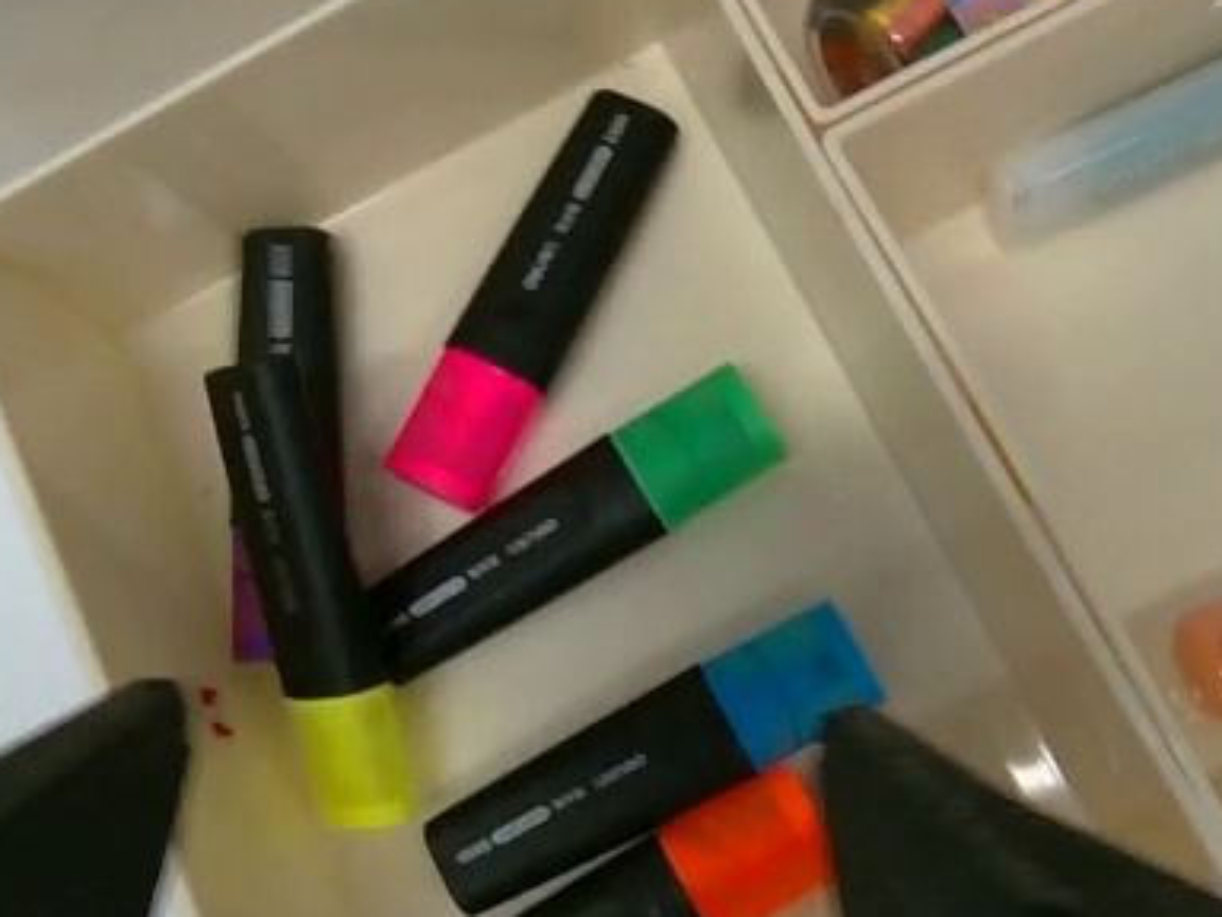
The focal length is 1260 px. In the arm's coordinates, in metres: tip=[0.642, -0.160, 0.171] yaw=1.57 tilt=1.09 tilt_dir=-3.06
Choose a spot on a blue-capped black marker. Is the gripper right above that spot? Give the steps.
Blue-capped black marker: pixel (743, 711)
Where the gripper would land: (613, 773)
Error right in the picture ≈ 0.028 m
Error up in the picture ≈ 0.012 m
Picture right, in the arm's axes = (cos(yaw), sin(yaw)) = (cos(1.57), sin(1.57)) = (0.001, 1.000)
Picture up, in the arm's axes = (-sin(yaw), cos(yaw)) = (-1.000, 0.001)
Move = error right × picture right + error up × picture up = 0.028 × (0.001, 1.000) + 0.012 × (-1.000, 0.001) = (-0.012, 0.028) m
Goal = tip + move = (0.642, -0.160) + (-0.012, 0.028) = (0.630, -0.132) m
Length of the move = √((-0.012)² + 0.028²) = 0.030 m
Lined up (within 0.02 m)? 0.030 ≥ 0.02, so no
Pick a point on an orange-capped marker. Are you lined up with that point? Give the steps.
Orange-capped marker: pixel (685, 889)
Where the gripper would land: (613, 773)
Error right in the picture ≈ 0.015 m
Error up in the picture ≈ -0.025 m
Picture right, in the arm's axes = (cos(yaw), sin(yaw)) = (cos(1.57), sin(1.57)) = (0.001, 1.000)
Picture up, in the arm's axes = (-sin(yaw), cos(yaw)) = (-1.000, 0.001)
Move = error right × picture right + error up × picture up = 0.015 × (0.001, 1.000) + (-0.025) × (-1.000, 0.001) = (0.025, 0.015) m
Goal = tip + move = (0.642, -0.160) + (0.025, 0.015) = (0.667, -0.145) m
Length of the move = √(0.025² + 0.015²) = 0.029 m
Lined up (within 0.02 m)? 0.029 ≥ 0.02, so no
